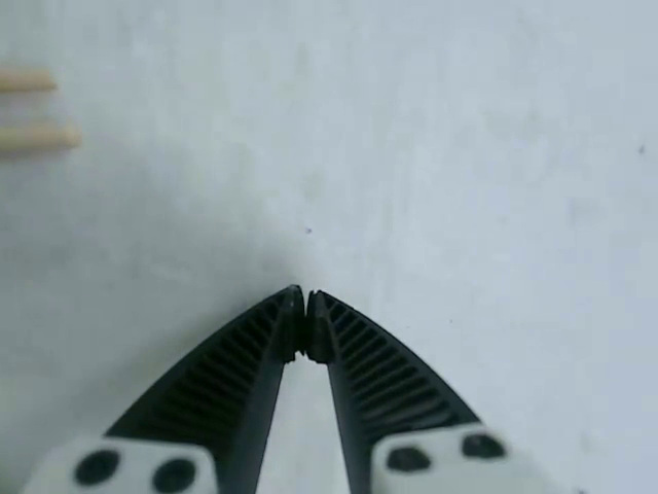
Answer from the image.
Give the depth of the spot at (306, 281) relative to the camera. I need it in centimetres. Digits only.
15.4
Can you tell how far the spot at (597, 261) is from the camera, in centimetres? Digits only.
19.4
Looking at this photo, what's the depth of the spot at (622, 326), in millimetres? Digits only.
205
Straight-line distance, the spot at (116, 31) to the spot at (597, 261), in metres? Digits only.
0.194
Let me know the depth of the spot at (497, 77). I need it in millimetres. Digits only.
168
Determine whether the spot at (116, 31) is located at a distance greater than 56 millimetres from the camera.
yep
